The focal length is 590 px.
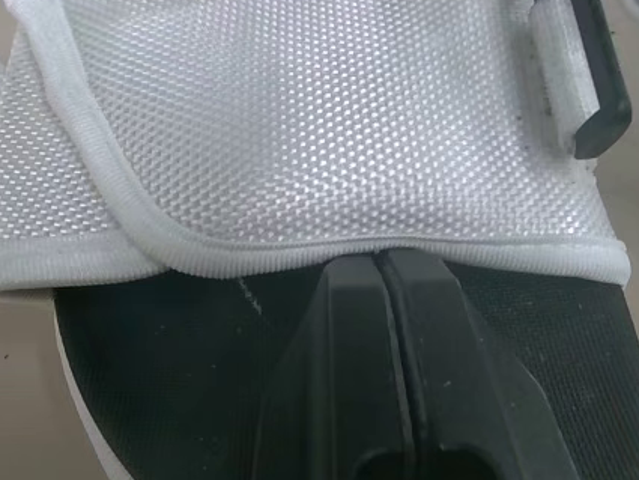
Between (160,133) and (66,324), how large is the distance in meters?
0.036

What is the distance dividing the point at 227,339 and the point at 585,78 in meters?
0.071

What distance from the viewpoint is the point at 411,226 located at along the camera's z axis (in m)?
0.092

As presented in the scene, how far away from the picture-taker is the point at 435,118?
0.100 meters

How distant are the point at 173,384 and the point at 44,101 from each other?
0.055m

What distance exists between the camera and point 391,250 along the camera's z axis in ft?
0.292

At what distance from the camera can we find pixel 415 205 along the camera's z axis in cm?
9.2

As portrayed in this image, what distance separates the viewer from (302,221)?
0.090m

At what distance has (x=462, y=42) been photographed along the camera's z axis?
108mm

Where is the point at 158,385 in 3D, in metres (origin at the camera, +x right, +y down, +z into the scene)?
(-0.025, 0.023, 0.093)

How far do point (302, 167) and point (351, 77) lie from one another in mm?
20

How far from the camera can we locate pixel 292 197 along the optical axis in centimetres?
9.1

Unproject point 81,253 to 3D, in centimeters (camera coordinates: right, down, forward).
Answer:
(-3.8, 0.2, 9.5)

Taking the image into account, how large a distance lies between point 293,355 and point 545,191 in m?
0.058

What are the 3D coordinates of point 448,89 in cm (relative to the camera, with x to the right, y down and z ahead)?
(2.3, -2.6, 10.3)

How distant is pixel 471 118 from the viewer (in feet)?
0.334

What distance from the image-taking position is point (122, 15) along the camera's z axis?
0.110 m

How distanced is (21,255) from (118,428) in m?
0.032
